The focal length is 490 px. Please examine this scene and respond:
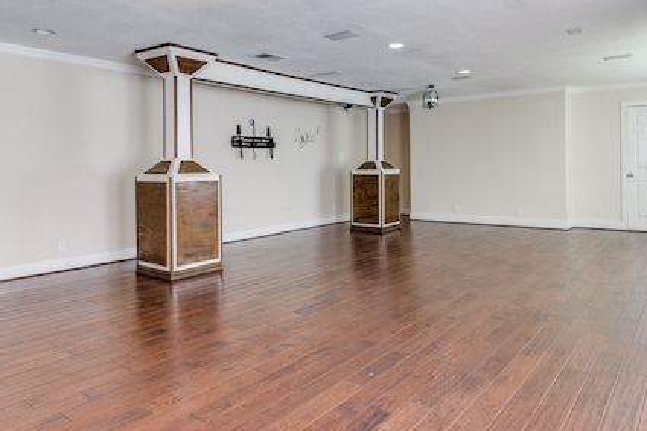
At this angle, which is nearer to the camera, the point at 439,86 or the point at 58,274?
the point at 58,274

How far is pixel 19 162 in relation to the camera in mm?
5276

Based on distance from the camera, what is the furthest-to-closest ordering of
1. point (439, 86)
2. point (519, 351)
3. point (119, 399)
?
point (439, 86) → point (519, 351) → point (119, 399)

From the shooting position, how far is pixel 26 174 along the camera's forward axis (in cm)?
534

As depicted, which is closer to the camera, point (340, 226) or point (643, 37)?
point (643, 37)

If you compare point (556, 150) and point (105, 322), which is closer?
point (105, 322)

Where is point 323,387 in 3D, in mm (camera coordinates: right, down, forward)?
(2, 899, 2677)

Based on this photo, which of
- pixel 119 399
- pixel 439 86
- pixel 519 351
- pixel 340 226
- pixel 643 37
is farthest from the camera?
pixel 340 226

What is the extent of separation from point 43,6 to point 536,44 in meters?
4.80

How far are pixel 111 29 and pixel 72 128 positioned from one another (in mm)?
1701

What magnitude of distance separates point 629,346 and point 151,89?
5893mm

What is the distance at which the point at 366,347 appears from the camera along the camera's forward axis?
3.22 m

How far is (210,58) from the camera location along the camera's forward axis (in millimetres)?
5470

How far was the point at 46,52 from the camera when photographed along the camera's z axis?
530cm

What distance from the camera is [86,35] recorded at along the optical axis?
4.68 metres

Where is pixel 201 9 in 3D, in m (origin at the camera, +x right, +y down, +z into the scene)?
(-1.01, -1.72, 3.95)

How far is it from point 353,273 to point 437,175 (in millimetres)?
4893

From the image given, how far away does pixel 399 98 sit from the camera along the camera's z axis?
9125 millimetres

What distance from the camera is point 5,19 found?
4.12 meters

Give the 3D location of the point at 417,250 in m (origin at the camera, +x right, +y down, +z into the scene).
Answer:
(1.27, 0.45, 6.64)

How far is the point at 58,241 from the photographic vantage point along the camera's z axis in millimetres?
5684

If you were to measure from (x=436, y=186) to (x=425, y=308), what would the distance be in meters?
5.97

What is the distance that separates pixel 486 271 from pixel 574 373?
256 centimetres
